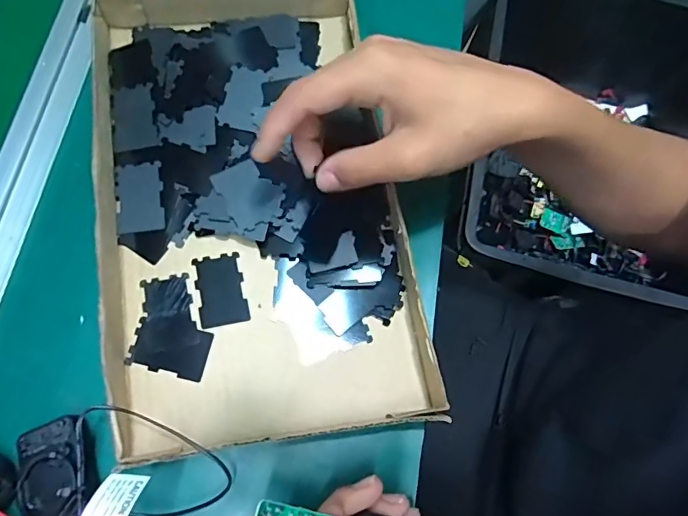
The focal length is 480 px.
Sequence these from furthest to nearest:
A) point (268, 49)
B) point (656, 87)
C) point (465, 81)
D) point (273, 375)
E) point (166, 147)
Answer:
1. point (656, 87)
2. point (268, 49)
3. point (166, 147)
4. point (273, 375)
5. point (465, 81)

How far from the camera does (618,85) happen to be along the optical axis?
102.3cm

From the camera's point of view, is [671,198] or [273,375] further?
[671,198]

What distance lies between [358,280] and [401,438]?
0.11 meters

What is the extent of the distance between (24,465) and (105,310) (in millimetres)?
103

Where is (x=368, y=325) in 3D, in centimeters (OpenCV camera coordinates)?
(1.7, 4.9, 34.1)

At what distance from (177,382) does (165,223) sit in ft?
0.37

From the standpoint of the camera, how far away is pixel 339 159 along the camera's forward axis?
306mm

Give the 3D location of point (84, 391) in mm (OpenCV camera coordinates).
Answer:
(-175, 90, 311)

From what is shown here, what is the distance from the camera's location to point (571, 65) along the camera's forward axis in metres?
1.01

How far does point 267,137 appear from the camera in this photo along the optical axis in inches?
11.43

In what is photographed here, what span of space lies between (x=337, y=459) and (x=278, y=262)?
0.465 feet

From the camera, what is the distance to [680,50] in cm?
92.7

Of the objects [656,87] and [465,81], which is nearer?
[465,81]

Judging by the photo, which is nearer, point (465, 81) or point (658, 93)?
point (465, 81)

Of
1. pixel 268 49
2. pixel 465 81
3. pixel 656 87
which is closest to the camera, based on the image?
pixel 465 81

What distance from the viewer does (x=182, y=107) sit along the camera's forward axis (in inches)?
14.73

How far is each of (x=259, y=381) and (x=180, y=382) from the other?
0.171 feet

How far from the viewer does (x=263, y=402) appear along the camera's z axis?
1.023 ft

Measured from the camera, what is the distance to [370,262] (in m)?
0.35

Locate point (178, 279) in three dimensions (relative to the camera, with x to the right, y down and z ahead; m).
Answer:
(-0.117, 0.016, 0.335)

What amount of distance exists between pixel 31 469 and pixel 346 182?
25.8 cm

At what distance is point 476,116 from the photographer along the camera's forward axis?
0.914 feet
